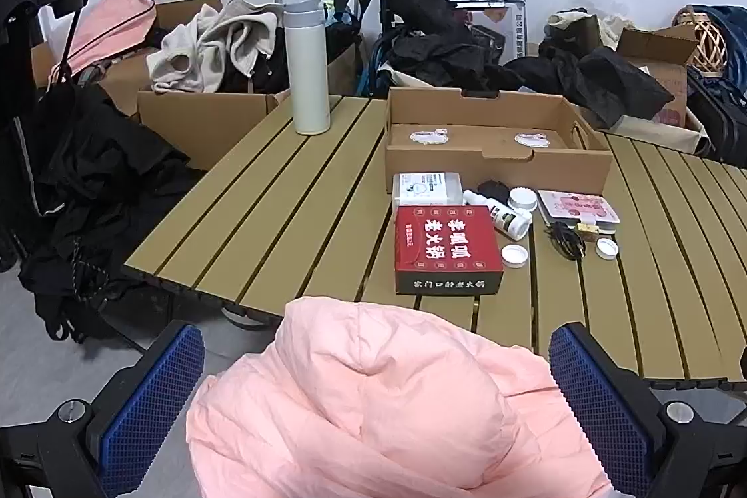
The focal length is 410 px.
Any idea how wide the red box is? Reply in plain English.
I'd say 10.6 centimetres.
I want to know how far the pink puffy jacket at x=383, y=441 is from the camera. Reply in plain English.
22.0 centimetres from the camera.
